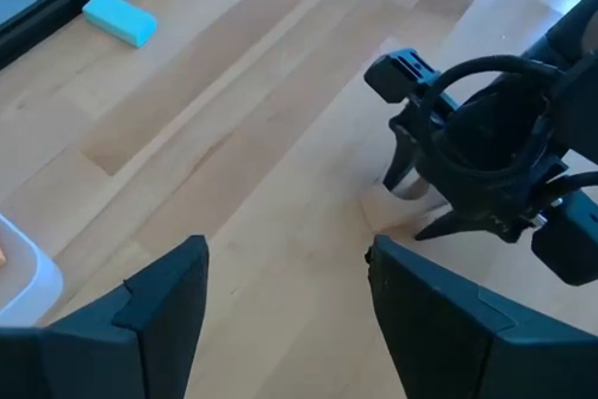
Turning the camera which way, right or left, would succeed in moving the teal block at x=110, y=13 toward the centre of the frame?
left
If the teal block at x=110, y=13 gets towed away from the middle of the image, which side goes first, left or right?
left
